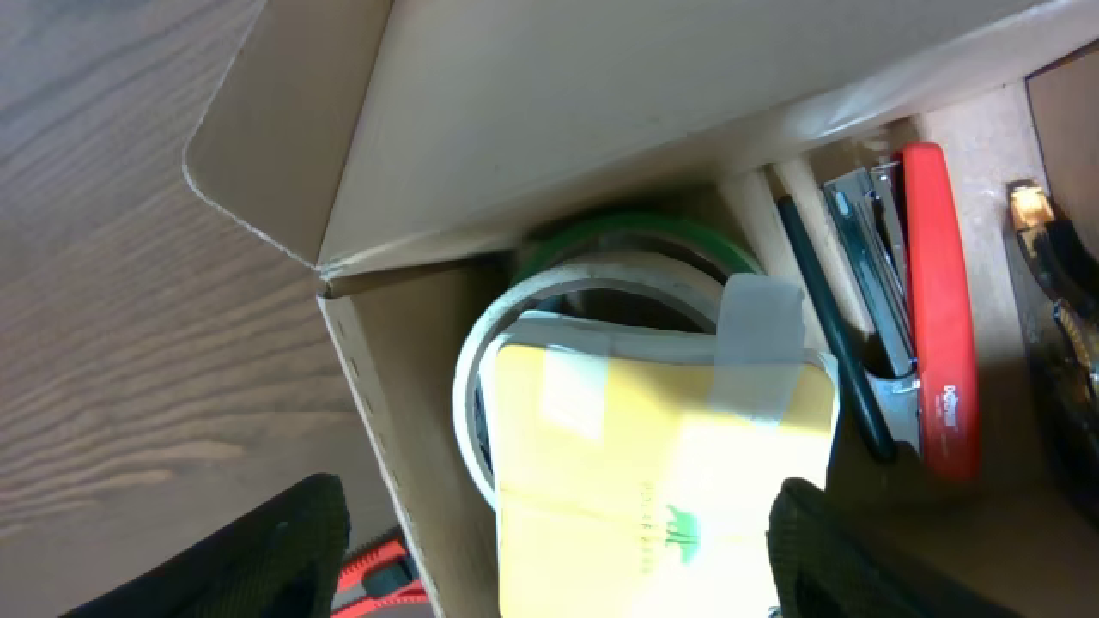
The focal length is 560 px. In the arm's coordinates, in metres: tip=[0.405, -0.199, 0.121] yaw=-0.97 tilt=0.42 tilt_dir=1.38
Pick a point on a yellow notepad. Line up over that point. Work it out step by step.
Yellow notepad: pixel (639, 474)
Where the gripper would land: (588, 447)
Error right in the picture ≈ 0.012 m
Error up in the picture ≈ -0.004 m
Picture right, in the arm's axes = (cos(yaw), sin(yaw)) = (cos(-0.97), sin(-0.97)) = (0.565, -0.825)
Picture up, in the arm's axes = (-sin(yaw), cos(yaw)) = (0.825, 0.565)
Move = error right × picture right + error up × picture up = 0.012 × (0.565, -0.825) + (-0.004) × (0.825, 0.565) = (0.003, -0.012) m
Goal = tip + move = (0.405, -0.199) + (0.003, -0.012) = (0.408, -0.211) m
Distance to move = √(0.003² + (-0.012)²) = 0.012 m
Lined up to begin with (within 0.02 m)? 0.012 < 0.02, so yes
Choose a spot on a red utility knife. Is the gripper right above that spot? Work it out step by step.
Red utility knife: pixel (936, 290)
Where the gripper would land: (588, 447)
Error right in the picture ≈ 0.084 m
Error up in the picture ≈ 0.030 m
Picture right, in the arm's axes = (cos(yaw), sin(yaw)) = (cos(-0.97), sin(-0.97)) = (0.565, -0.825)
Picture up, in the arm's axes = (-sin(yaw), cos(yaw)) = (0.825, 0.565)
Move = error right × picture right + error up × picture up = 0.084 × (0.565, -0.825) + 0.030 × (0.825, 0.565) = (0.072, -0.052) m
Goal = tip + move = (0.405, -0.199) + (0.072, -0.052) = (0.477, -0.251) m
Distance to move = √(0.072² + (-0.052)²) = 0.089 m
Lined up (within 0.02 m)? 0.089 ≥ 0.02, so no
